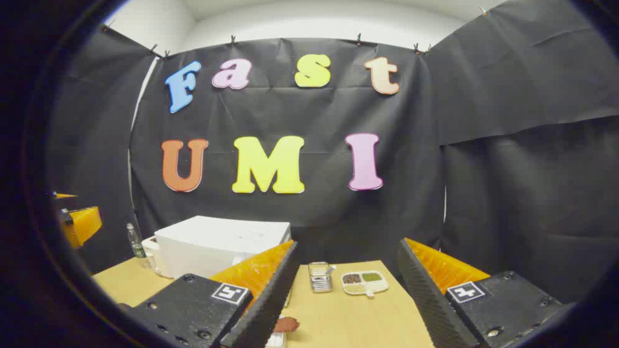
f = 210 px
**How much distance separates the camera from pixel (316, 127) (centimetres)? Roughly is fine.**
About 97 cm

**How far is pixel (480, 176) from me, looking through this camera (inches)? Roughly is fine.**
About 25 in

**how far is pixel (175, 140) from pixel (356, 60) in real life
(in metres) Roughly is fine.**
About 1.15 m

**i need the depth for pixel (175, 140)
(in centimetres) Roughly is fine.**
About 90 cm

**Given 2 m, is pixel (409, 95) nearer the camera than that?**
Yes

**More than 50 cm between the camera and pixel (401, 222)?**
Yes

